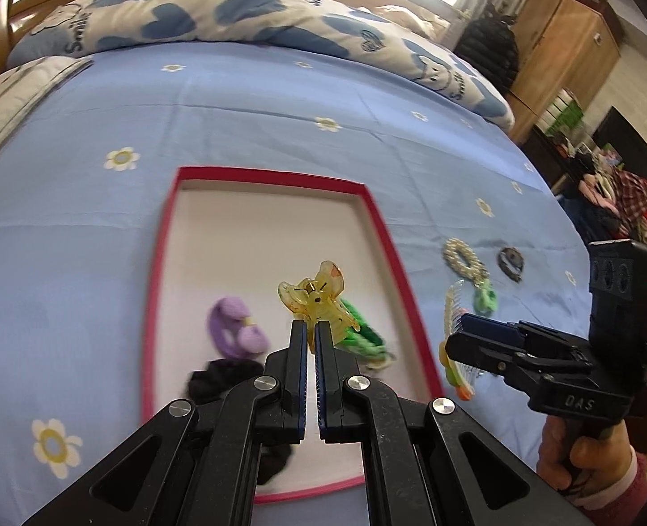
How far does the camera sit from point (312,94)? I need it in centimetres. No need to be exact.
47 centimetres

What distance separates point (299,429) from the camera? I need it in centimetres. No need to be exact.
7 centimetres

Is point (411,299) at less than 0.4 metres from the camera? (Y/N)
Y

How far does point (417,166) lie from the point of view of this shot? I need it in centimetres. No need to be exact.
44 centimetres

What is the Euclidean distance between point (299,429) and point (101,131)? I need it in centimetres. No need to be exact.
42 centimetres

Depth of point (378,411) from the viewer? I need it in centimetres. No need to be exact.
7 centimetres

